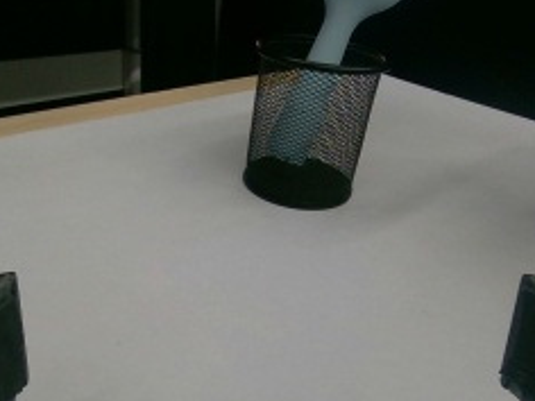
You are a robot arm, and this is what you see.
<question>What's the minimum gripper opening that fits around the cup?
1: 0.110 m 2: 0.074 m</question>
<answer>2: 0.074 m</answer>
